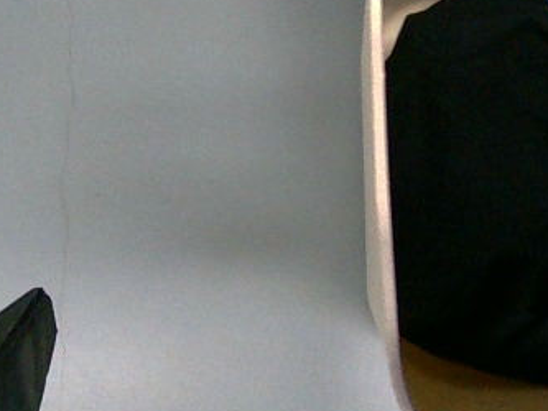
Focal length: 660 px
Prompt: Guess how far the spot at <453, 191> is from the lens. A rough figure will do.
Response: 35 centimetres

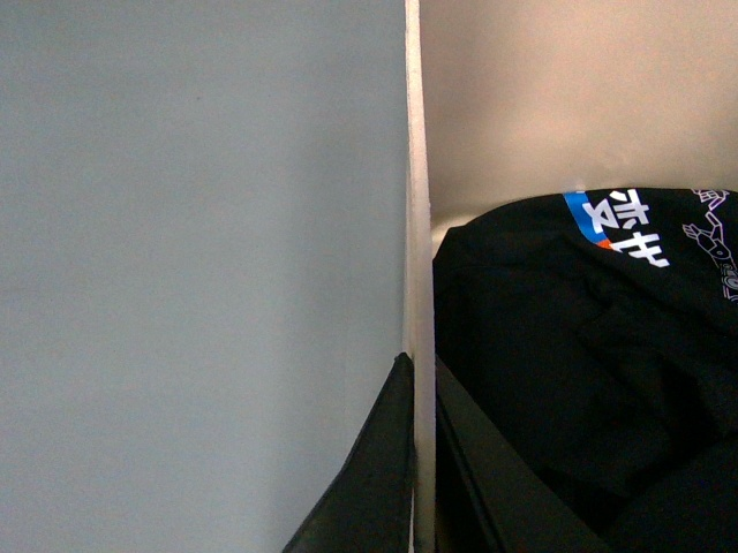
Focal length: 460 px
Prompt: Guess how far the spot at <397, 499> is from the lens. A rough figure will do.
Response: 6 centimetres

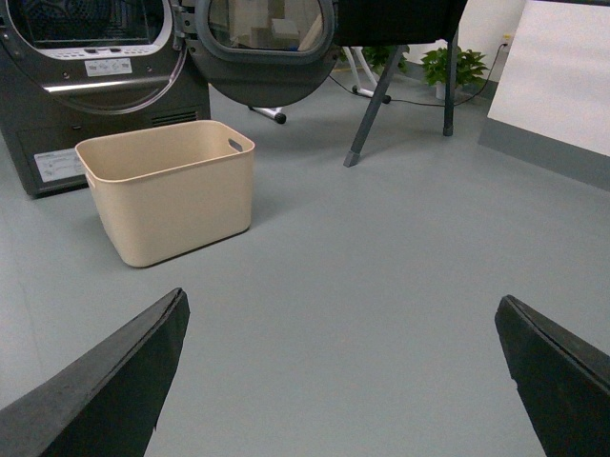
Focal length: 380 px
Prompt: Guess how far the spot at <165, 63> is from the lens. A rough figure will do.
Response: 116 centimetres

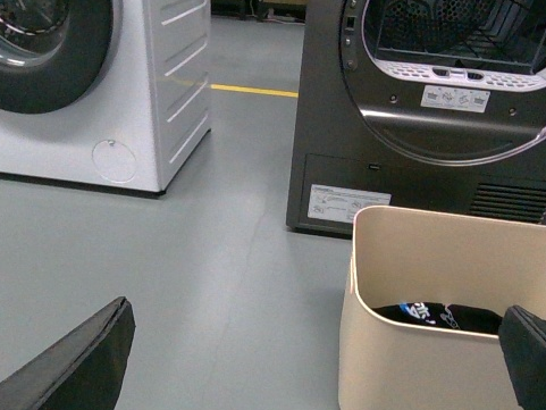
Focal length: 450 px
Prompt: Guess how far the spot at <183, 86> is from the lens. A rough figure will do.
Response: 122 centimetres

